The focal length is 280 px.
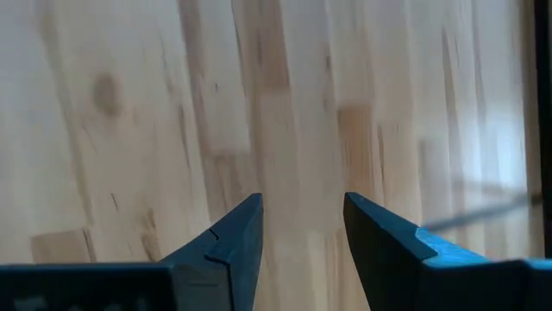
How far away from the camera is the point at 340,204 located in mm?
277

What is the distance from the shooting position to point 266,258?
259mm

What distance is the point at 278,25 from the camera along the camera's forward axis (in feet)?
0.824

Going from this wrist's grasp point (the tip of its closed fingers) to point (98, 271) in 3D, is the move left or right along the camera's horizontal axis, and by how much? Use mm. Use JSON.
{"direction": "left", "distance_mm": 33}

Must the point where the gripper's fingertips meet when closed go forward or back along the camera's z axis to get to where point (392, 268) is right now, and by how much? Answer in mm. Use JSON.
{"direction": "back", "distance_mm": 39}

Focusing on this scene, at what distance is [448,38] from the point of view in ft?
0.993

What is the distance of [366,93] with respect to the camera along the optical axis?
0.279m

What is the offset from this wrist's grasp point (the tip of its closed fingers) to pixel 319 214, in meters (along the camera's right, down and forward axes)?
(0.027, 0.039, 0.162)

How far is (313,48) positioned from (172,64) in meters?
0.127

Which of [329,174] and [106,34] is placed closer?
[106,34]

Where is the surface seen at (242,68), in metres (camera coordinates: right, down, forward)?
(-0.034, -0.076, 0.245)

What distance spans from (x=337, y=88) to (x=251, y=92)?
8.4cm

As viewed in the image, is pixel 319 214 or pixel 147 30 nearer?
pixel 147 30

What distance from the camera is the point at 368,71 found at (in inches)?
10.95

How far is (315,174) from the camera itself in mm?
268

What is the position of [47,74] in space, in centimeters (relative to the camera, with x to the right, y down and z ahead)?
(-17.5, -6.0, 20.6)

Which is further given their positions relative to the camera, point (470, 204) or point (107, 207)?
point (470, 204)

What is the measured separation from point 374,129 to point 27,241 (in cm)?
31.0

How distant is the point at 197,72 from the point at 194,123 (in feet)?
0.143

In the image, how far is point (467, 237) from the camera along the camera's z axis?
0.325 m

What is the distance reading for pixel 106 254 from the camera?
0.729ft

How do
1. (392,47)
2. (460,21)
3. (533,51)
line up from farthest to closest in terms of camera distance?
1. (533,51)
2. (460,21)
3. (392,47)

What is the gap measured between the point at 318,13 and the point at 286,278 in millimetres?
253

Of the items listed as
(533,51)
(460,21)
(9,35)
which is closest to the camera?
(9,35)

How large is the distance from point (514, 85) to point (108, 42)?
17.01 inches

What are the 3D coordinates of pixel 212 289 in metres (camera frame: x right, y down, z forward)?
(-0.012, 0.023, 0.049)

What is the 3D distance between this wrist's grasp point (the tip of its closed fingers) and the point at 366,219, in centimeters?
2.9
